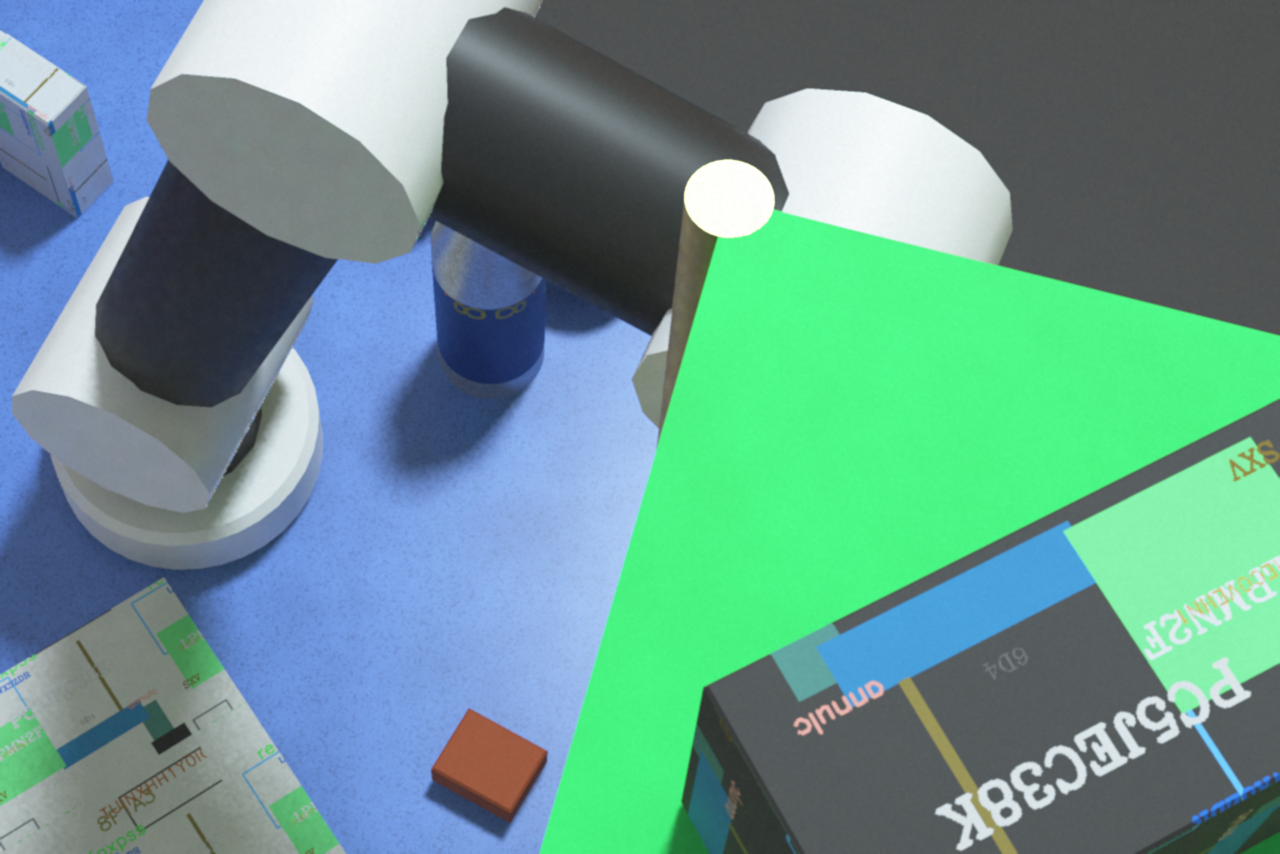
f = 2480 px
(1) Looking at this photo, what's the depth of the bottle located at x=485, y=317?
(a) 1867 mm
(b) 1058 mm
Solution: b
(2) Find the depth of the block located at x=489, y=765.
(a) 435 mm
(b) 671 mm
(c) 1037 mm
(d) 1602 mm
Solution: c
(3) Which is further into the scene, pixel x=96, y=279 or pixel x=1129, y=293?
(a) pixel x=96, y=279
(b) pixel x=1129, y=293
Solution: b
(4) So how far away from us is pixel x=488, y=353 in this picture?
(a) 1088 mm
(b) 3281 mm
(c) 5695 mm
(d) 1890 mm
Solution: a
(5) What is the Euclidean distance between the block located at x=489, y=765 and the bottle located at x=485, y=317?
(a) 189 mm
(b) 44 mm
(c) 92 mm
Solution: a
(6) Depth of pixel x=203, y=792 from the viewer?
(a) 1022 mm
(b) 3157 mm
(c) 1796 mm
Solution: a
